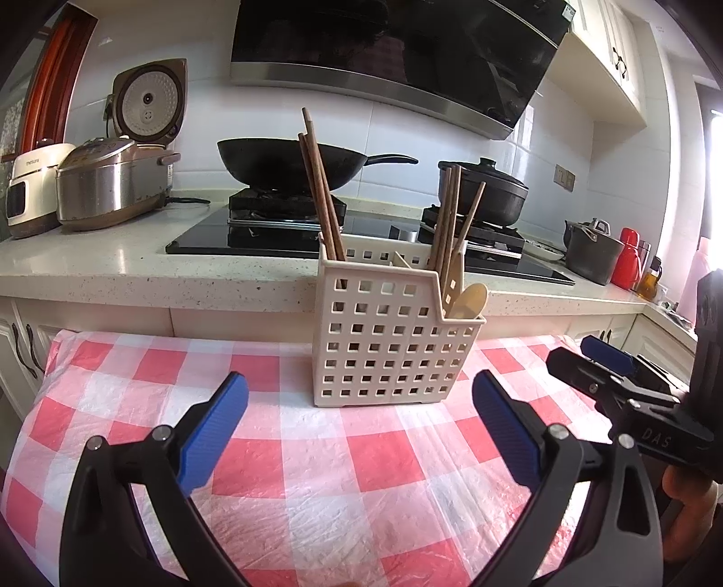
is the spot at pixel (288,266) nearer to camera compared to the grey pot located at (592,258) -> yes
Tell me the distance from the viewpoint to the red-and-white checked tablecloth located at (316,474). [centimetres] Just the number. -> 18.4
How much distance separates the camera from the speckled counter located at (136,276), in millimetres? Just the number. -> 229
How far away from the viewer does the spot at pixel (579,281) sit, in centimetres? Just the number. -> 57.9
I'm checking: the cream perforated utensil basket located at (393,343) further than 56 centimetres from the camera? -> no
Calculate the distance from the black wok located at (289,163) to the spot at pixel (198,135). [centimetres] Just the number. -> 52.4
